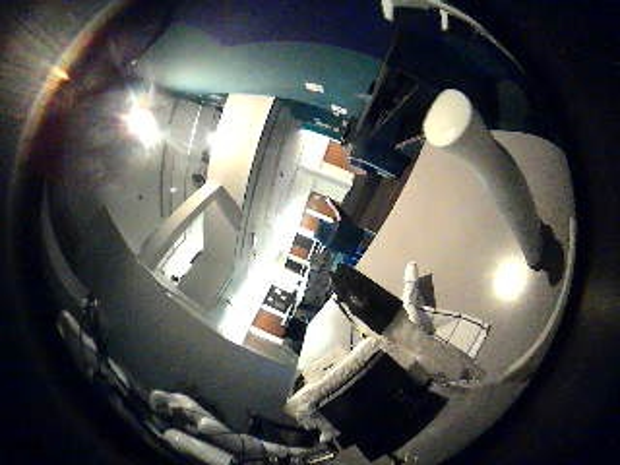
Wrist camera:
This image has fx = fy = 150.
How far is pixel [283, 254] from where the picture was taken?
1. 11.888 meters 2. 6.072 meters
2.
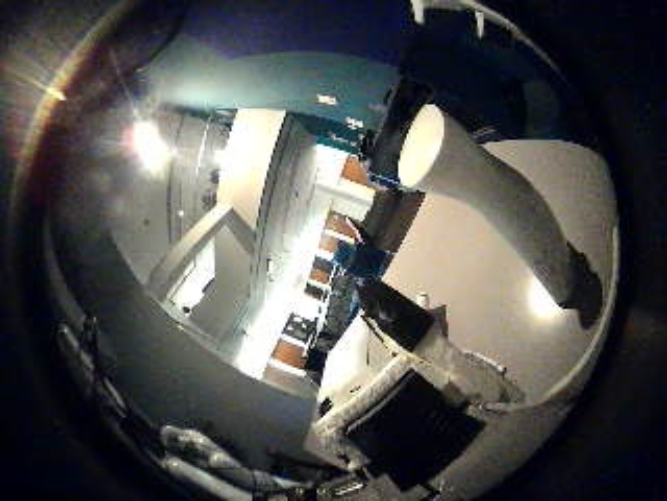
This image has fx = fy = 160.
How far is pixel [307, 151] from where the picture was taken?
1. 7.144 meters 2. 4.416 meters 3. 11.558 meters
2.
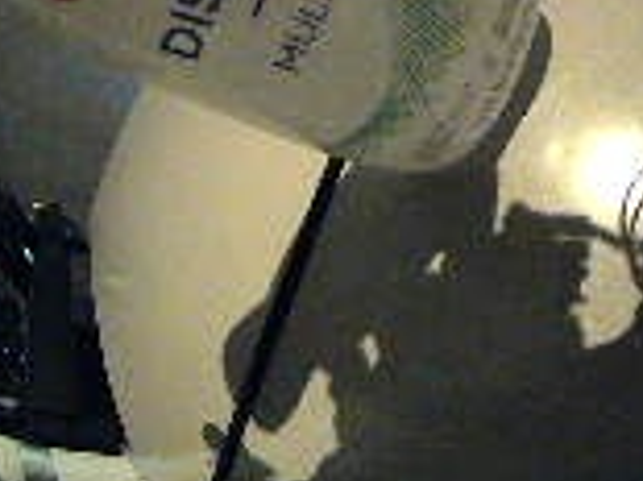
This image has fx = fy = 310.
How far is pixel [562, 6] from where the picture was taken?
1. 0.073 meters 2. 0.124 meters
1.
